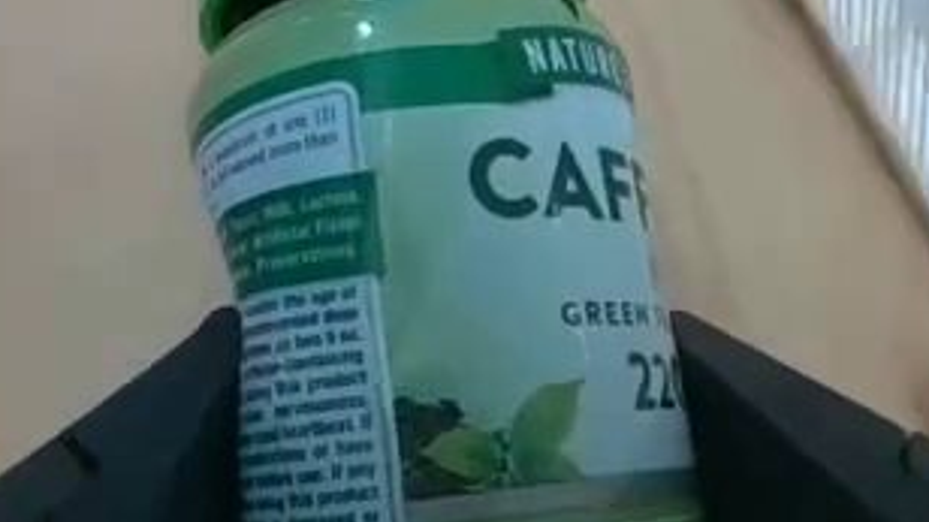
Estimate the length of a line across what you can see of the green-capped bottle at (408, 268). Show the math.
True size ≈ 3.9 cm
Edges: (229, 278), (651, 255)
Apparent size = √((651 − 229)² + (278 − 255)²) = 423 px
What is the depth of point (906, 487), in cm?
6.6
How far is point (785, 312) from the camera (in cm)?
14.5
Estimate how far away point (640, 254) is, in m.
0.09
